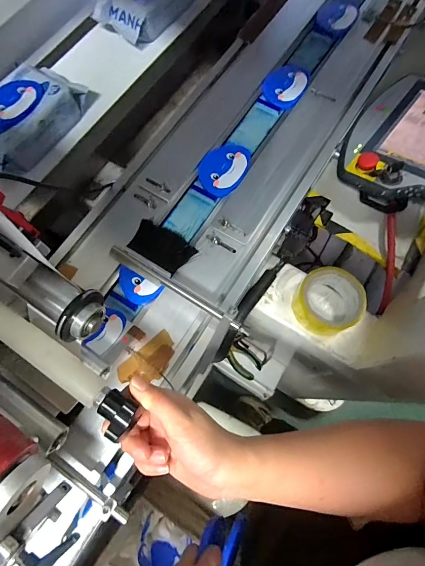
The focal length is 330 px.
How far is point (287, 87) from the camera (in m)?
0.556
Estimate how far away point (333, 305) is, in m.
0.489
